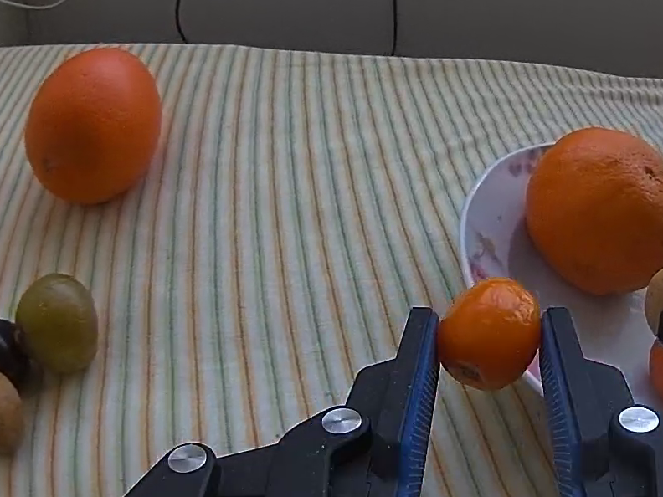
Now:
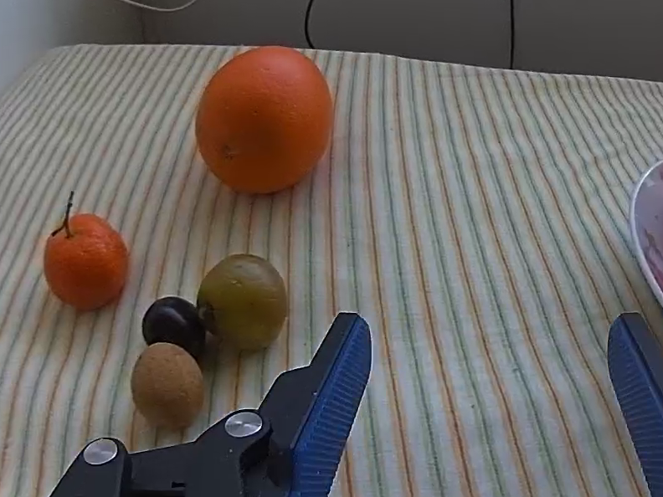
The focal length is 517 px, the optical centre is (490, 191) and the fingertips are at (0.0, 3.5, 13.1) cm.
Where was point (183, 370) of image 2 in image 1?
out of view
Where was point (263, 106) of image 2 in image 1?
[81, 114]
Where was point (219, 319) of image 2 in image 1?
[31, 342]
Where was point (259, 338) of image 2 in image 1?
[73, 360]
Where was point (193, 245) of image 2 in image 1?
[27, 261]
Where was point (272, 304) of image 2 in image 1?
[81, 326]
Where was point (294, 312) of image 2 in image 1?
[113, 331]
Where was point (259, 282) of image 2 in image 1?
[68, 303]
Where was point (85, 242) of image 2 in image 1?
out of view
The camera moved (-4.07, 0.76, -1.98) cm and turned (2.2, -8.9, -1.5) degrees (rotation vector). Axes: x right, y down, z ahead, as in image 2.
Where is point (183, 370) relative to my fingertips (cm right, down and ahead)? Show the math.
Match in image 1: out of view, so can't triangulate
Depth by eye: about 13.1 cm
Right of the camera: about -9.4 cm
Down from the camera: about 5.5 cm
Offset = (right, down, depth) - fingertips = (-9.4, 5.5, 13.1) - (0.0, 3.5, 13.1) = (-9.4, 2.0, 0.0) cm
Would the fingertips close on that exact spot? no
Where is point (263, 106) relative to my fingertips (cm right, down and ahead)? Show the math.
Match in image 1: (81, 114)
Lens distortion: too large to triangulate
Depth by eye: about 19.6 cm
Right of the camera: about -9.3 cm
Down from the camera: about -3.5 cm
Offset = (right, down, depth) - fingertips = (-9.3, -3.5, 19.6) - (0.0, 3.5, 13.1) = (-9.3, -7.0, 6.5) cm
Would the fingertips close on that exact spot? no
